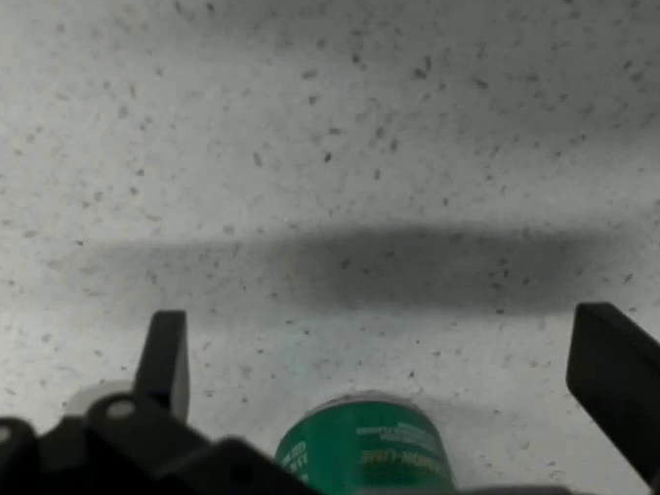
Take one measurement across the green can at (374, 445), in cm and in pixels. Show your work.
Actual span ~ 5.3 cm
Opposite edges: (275, 453), (442, 441)
Apparent span = sqrt((442 - 275)**2 + (453 - 441)**2) = 167 px
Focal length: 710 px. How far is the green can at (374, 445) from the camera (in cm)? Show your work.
Depth = focal length * actual span / apparent span = 710 * 5.3 / 167 = 22.5 cm
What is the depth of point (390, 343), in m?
0.22
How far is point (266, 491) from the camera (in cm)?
8.6
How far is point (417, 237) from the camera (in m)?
0.20
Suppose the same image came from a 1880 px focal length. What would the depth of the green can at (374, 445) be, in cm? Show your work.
Depth = focal length * actual span / apparent span = 1880 * 5.3 / 167 = 59.7 cm
